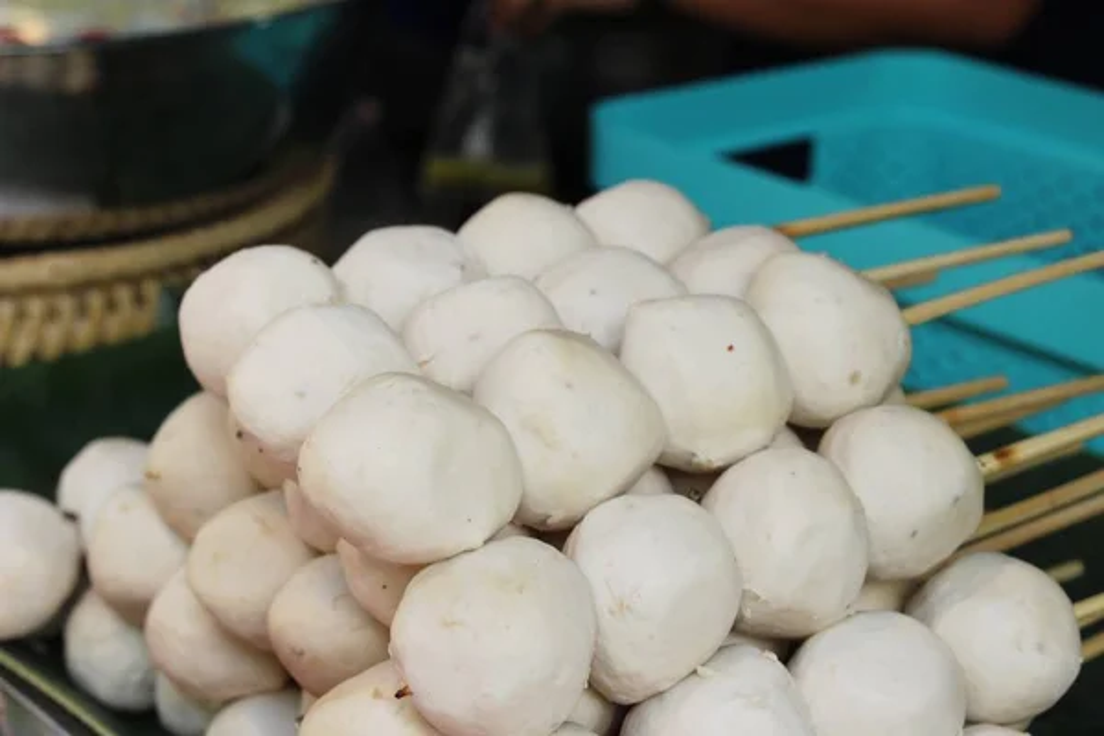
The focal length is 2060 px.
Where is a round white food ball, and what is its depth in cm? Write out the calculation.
Pixel: (411, 470)
Opposite edges: (304, 449), (519, 492)
Span in pixels = sqrt((519 - 304)^2 + (492 - 449)^2) = 219 px
Physical span: about 3.7 cm
Depth = focal length * physical span / span in pixels = 2060 * 3.7 / 219 = 34.8 cm
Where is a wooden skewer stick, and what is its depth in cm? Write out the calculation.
Pixel: (889, 212)
Opposite edges: (775, 229), (1000, 190)
Span in pixels = sqrt((1000 - 775)^2 + (229 - 190)^2) = 228 px
Physical span: about 5.2 cm
Depth = focal length * physical span / span in pixels = 2060 * 5.2 / 228 = 47.0 cm
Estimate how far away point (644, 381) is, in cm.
38.2
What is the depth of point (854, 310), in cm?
40.0
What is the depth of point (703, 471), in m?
0.393
